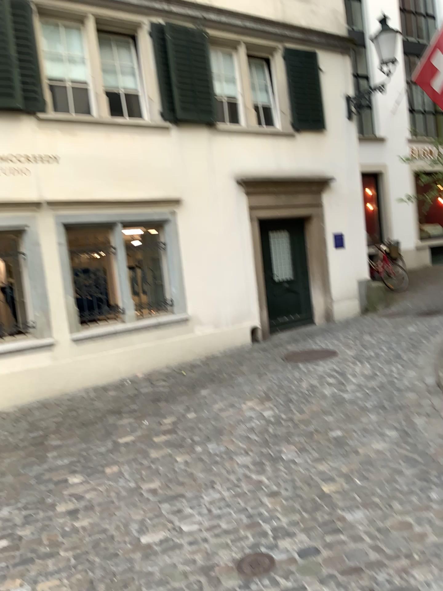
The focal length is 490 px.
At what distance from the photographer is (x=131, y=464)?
12.3ft

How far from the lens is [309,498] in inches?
113

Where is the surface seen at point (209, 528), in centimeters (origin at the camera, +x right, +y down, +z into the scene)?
(-7, 128, 268)

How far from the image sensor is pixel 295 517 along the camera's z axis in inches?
106

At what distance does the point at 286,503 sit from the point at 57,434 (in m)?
2.62

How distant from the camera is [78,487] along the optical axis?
3441 mm

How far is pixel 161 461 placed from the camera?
370 cm

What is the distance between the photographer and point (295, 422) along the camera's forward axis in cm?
415

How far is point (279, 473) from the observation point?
3248 mm

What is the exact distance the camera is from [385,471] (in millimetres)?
3117

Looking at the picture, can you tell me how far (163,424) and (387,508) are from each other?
2330 millimetres

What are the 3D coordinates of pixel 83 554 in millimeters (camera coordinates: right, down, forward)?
(-738, 1379, 2613)

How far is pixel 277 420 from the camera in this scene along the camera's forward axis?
168 inches

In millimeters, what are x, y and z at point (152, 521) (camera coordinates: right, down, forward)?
(-404, 1313, 2842)
